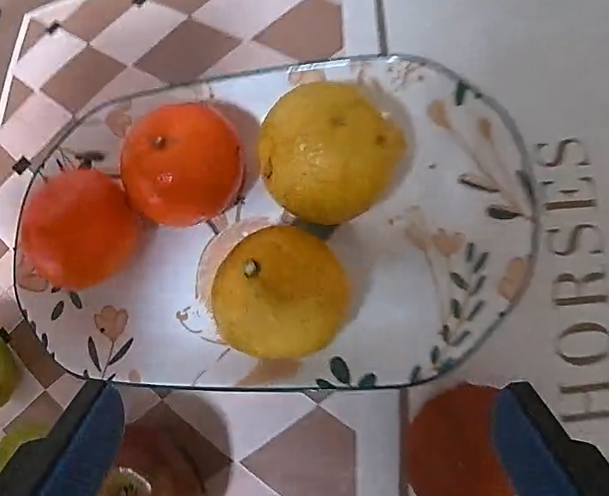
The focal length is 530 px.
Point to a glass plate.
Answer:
(489, 161)

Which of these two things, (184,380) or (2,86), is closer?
(184,380)

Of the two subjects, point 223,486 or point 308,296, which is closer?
point 308,296

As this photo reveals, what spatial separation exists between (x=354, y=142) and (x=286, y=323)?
74mm

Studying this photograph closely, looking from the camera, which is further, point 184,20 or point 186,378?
point 184,20

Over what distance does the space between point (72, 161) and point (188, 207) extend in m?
0.10

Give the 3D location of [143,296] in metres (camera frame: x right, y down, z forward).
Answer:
(-0.085, 0.025, 0.269)

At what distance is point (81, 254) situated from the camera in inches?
9.18

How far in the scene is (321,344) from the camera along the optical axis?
211 mm

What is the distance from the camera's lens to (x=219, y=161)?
23.5 centimetres

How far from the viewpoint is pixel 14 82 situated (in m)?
0.35

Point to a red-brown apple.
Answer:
[152,490]

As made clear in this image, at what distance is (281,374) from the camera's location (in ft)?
0.73

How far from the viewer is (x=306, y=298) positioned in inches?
7.83

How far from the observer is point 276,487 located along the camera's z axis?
236mm

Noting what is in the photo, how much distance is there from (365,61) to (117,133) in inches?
5.76

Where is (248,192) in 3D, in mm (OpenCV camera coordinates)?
(-28, -28, 267)

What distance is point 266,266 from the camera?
197 millimetres

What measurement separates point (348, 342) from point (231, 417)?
0.07 m
